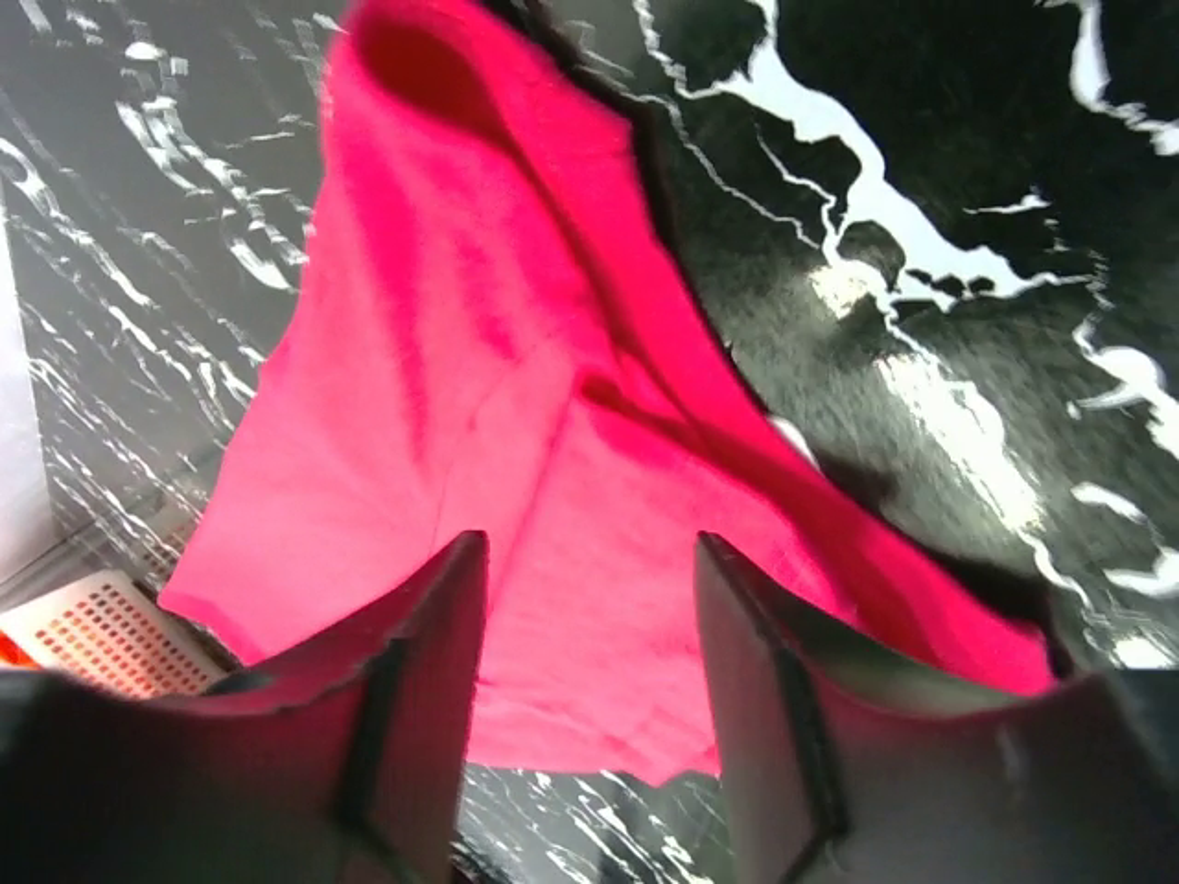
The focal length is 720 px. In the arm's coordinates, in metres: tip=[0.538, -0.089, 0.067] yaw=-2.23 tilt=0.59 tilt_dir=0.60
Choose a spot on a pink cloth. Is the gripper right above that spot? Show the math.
Pink cloth: at (498, 363)
Spot straight below the gripper: (693, 420)
Offset right in the image ≈ -0.059 m
Offset up in the image ≈ -0.001 m
Image right, in the arm's axes = (cos(yaw), sin(yaw)) = (cos(-2.23), sin(-2.23)) = (-0.612, -0.790)
Image up, in the arm's axes = (-sin(yaw), cos(yaw)) = (0.790, -0.612)
Move = offset right * image right + offset up * image up = -0.059 * (-0.612, -0.790) + (-0.001) * (0.790, -0.612) = (0.035, 0.047) m
Goal = tip + move = (0.538, -0.089) + (0.035, 0.047) = (0.573, -0.042) m
Distance to move = sqrt(0.035^2 + 0.047^2) = 0.059 m
Lined up (within 0.02 m)? 0.059 >= 0.02, so no
